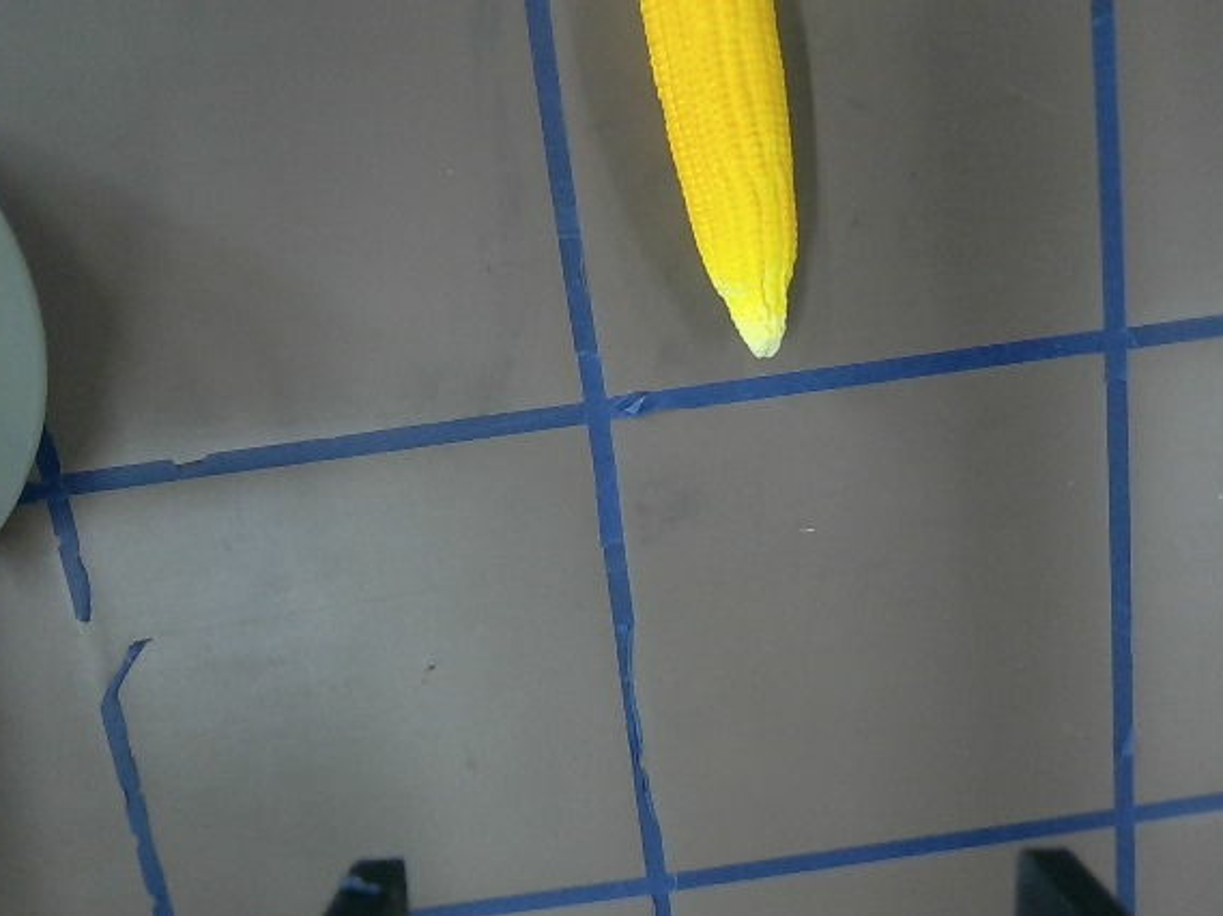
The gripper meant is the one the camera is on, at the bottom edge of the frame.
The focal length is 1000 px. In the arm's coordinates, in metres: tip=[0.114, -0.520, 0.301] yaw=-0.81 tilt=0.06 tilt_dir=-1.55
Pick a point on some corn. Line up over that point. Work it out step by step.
Corn: at (716, 48)
Spot straight below the gripper: (633, 549)
Offset right in the picture ≈ 0.033 m
Offset up in the picture ≈ 0.202 m
Picture right, in the arm's axes = (cos(yaw), sin(yaw)) = (cos(-0.81), sin(-0.81)) = (0.689, -0.724)
Picture up, in the arm's axes = (-sin(yaw), cos(yaw)) = (0.724, 0.689)
Move = offset right × picture right + offset up × picture up = 0.033 × (0.689, -0.724) + 0.202 × (0.724, 0.689) = (0.169, 0.115) m
Goal = tip + move = (0.114, -0.520) + (0.169, 0.115) = (0.283, -0.405) m
Length of the move = √(0.169² + 0.115²) = 0.204 m
Already lined up (within 0.02 m)? 0.204 ≥ 0.02, so no
